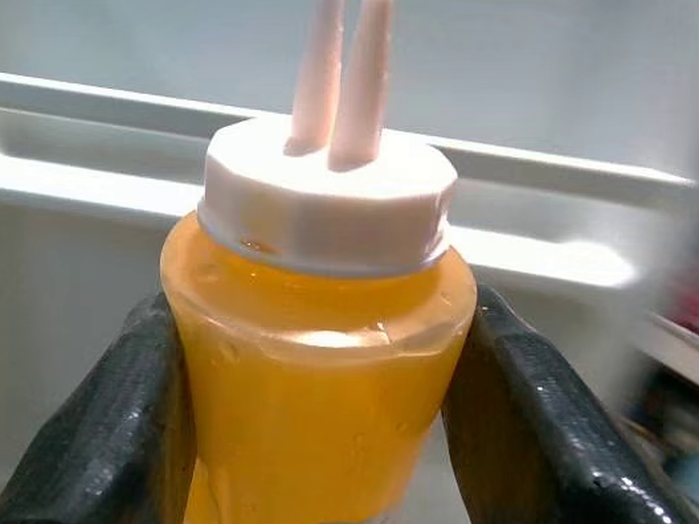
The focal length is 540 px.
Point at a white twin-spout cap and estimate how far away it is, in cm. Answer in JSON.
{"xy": [315, 191], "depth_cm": 6.0}
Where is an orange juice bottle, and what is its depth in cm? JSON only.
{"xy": [322, 294], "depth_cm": 6.6}
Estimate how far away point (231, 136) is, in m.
0.072
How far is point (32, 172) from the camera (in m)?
0.244
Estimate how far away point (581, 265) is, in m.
0.219
